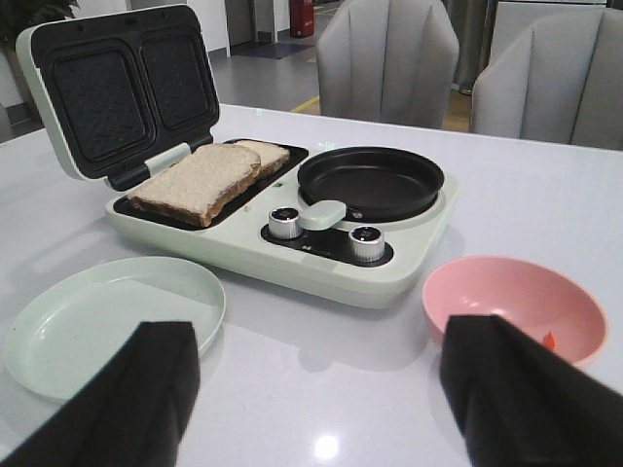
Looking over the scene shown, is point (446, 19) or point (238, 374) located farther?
point (446, 19)

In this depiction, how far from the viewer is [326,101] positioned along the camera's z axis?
1.761 m

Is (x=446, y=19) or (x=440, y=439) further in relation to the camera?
(x=446, y=19)

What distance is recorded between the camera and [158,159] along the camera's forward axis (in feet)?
2.000

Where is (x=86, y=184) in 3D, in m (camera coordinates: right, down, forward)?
(-0.336, -0.057, 0.727)

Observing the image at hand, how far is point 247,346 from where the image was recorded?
42.0 cm

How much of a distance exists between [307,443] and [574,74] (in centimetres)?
117.2

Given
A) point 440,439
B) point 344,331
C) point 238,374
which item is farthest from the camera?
point 344,331

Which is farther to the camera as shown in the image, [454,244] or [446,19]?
[446,19]

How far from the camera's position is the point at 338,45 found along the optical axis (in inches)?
67.01

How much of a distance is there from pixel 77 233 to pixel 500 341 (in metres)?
0.602

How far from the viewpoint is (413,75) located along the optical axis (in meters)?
1.720

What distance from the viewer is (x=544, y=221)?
0.594 m

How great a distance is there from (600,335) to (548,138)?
1014 mm

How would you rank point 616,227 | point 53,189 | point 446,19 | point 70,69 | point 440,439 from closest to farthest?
point 440,439, point 70,69, point 616,227, point 53,189, point 446,19

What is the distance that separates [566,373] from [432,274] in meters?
0.330

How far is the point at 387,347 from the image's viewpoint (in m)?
0.416

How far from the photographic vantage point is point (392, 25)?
1716mm

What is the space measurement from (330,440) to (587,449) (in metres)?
0.302

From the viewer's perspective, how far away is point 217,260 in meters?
0.476

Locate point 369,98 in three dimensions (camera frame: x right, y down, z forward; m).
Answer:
(0.227, -0.464, 1.803)

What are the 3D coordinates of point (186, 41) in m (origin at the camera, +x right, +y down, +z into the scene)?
(-0.164, -0.243, 0.648)

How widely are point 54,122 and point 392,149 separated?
1.254 feet
